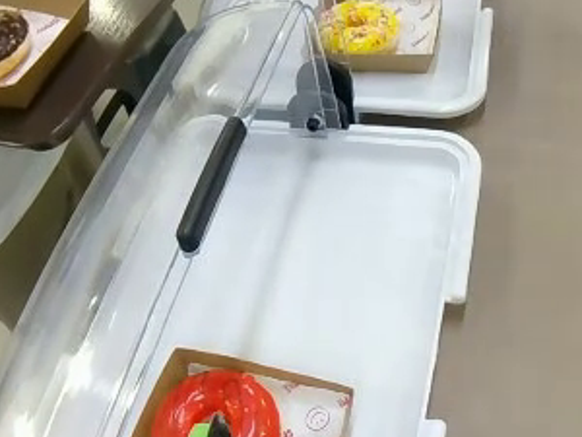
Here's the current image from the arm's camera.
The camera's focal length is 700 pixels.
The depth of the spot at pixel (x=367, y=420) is 48.5 centimetres.
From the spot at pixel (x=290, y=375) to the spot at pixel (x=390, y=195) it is 19.9 centimetres.
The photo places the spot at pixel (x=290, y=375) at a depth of 49.1 centimetres.
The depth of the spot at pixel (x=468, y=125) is 66.2 centimetres.
